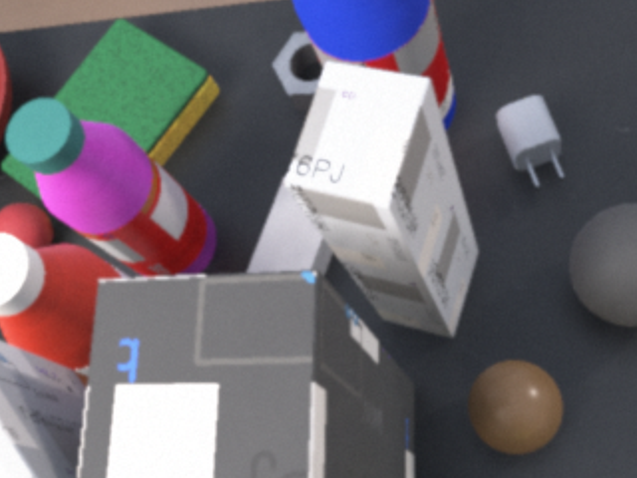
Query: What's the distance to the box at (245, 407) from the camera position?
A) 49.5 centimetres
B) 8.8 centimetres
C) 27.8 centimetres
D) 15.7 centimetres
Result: C) 27.8 centimetres
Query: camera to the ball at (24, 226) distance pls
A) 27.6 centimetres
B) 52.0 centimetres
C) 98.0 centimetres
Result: B) 52.0 centimetres
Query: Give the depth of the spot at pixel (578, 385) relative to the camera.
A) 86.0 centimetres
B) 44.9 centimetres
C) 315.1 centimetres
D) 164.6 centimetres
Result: B) 44.9 centimetres
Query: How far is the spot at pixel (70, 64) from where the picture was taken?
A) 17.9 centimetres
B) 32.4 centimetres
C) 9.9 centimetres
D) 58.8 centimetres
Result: D) 58.8 centimetres
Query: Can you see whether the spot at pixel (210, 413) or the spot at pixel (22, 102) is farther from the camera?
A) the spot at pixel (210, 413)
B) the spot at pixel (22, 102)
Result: B) the spot at pixel (22, 102)
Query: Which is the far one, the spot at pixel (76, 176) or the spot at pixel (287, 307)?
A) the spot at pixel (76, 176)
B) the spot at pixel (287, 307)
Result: A) the spot at pixel (76, 176)
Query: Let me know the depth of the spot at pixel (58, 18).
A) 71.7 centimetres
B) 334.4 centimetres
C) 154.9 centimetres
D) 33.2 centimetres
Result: C) 154.9 centimetres
